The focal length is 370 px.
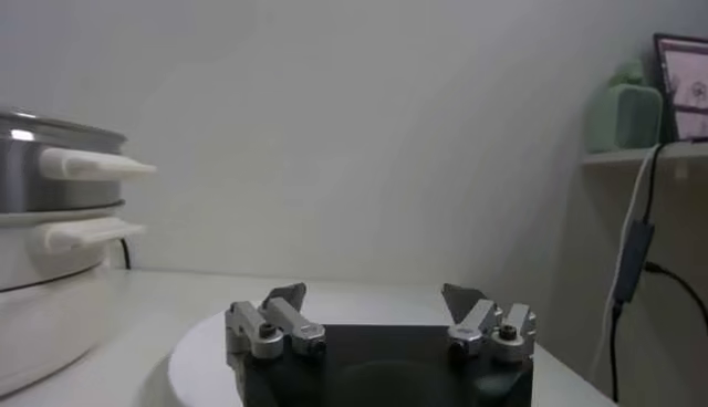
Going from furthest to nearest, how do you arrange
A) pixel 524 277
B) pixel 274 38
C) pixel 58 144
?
pixel 524 277, pixel 274 38, pixel 58 144

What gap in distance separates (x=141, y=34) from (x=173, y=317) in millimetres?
503

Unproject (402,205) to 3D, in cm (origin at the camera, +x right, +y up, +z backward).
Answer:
(8.5, 0.5, -70.8)

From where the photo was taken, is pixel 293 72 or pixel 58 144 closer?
pixel 58 144

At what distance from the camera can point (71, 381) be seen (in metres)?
0.32

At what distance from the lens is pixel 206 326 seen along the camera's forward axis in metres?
0.37

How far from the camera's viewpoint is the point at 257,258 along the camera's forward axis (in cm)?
69.3

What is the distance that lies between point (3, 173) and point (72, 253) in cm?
8.6

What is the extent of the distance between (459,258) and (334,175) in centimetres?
29.6

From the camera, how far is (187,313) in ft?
1.60

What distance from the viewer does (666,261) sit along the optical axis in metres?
0.76

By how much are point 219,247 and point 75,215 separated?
381 mm

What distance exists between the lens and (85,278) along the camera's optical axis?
0.34 metres

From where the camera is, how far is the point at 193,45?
65.2 centimetres

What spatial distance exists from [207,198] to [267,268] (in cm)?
17.0

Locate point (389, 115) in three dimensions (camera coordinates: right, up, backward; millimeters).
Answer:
(60, 173, -690)

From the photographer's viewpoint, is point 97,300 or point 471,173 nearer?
point 97,300

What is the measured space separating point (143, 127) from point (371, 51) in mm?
439

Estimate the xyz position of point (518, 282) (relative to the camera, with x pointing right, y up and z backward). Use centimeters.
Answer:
(32.7, -15.2, -74.5)

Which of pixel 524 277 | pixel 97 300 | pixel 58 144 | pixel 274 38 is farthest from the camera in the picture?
pixel 524 277

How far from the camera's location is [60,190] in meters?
0.30

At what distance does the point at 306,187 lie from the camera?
0.69 meters

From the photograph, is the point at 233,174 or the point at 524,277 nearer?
the point at 233,174
